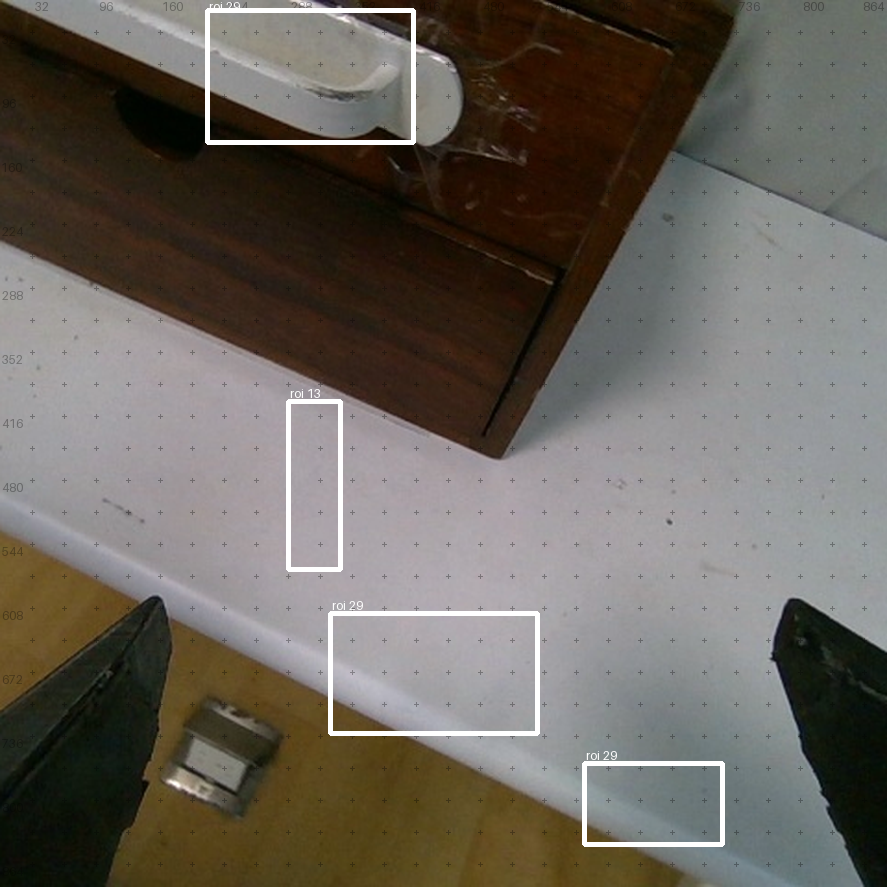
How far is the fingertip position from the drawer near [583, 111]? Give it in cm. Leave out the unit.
17.8
